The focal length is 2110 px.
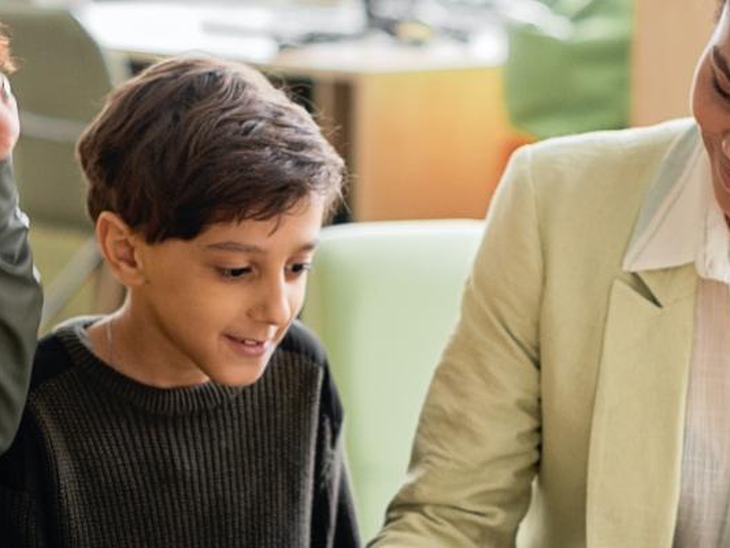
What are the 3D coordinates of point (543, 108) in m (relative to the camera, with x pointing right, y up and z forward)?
(0.28, 0.26, 3.39)

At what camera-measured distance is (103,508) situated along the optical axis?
1559 millimetres

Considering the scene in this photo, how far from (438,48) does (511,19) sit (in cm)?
19

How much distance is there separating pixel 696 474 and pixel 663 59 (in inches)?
58.8

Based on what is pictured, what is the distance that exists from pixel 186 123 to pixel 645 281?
0.39m

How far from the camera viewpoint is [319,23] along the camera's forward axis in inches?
169

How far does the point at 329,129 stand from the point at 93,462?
1.06 ft

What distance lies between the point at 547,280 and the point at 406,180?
2049 millimetres

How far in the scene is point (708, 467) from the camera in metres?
1.65

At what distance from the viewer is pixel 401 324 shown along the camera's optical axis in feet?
6.66

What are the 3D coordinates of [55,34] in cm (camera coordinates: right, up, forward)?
(-51, 40, 347)

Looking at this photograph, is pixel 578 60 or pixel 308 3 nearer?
pixel 578 60

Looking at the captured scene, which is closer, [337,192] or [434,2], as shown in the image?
[337,192]

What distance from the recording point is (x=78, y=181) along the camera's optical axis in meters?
3.58

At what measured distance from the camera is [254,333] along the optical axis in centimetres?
151

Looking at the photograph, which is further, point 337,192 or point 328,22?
point 328,22

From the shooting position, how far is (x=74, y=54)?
137 inches

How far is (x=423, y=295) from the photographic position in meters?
2.04

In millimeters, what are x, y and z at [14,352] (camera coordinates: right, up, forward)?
(-238, -54, 1420)

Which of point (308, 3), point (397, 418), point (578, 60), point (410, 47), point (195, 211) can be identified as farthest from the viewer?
point (308, 3)

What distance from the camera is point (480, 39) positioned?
4146 millimetres

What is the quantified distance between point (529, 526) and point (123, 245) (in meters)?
0.45

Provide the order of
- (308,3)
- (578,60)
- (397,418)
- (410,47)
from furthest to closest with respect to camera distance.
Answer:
(308,3)
(410,47)
(578,60)
(397,418)
